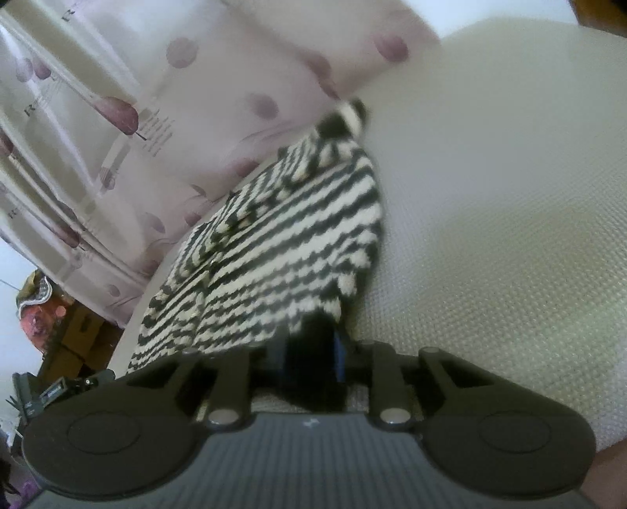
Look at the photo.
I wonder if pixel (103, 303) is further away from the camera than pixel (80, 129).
yep
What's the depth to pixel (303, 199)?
around 30.4 centimetres
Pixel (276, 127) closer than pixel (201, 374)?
nope
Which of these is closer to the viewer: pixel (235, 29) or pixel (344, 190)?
pixel (344, 190)
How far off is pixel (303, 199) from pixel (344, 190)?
around 6.5 centimetres
